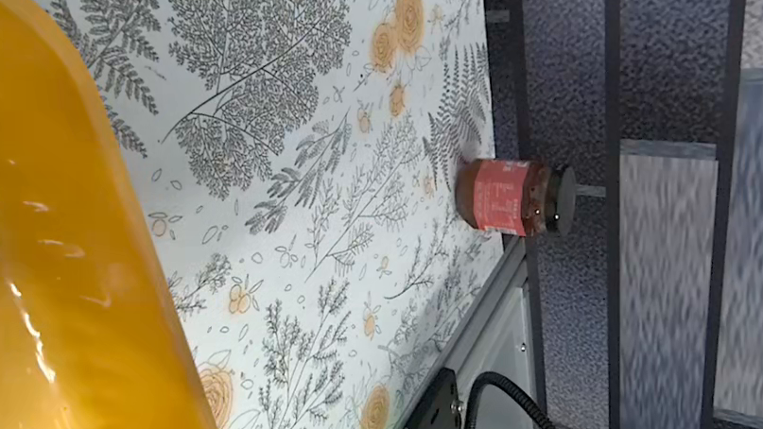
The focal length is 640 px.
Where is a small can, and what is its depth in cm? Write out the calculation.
Pixel: (517, 199)
Edges: (455, 192), (574, 202)
Apparent size = sqrt((574 - 455)^2 + (202 - 192)^2) = 119 px
True size: about 9.2 cm
Depth = focal length * true size / apparent size = 640 * 9.2 / 119 = 49.5 cm
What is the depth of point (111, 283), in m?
0.20
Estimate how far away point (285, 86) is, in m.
0.34
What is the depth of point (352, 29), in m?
0.39
